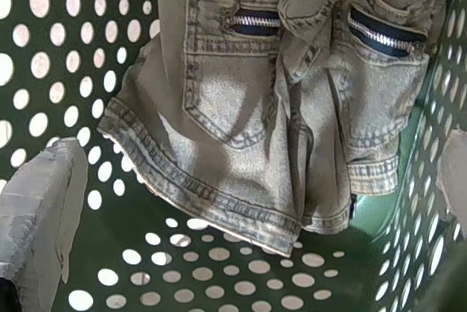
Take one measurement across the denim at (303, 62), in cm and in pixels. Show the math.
Actual size ≈ 20.4 cm
Opposite edges: (161, 28), (418, 90)
Size in pixels = √((418 − 161)² + (90 − 28)²) = 264 px
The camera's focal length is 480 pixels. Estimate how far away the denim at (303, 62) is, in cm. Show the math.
Depth = focal length × actual size / size in pixels = 480 × 20.4 / 264 = 37.1 cm
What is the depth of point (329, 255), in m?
0.433
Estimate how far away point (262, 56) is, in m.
0.368
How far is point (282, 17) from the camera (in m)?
0.352
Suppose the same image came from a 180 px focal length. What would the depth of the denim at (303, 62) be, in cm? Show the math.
Depth = focal length × actual size / size in pixels = 180 × 20.4 / 264 = 13.9 cm
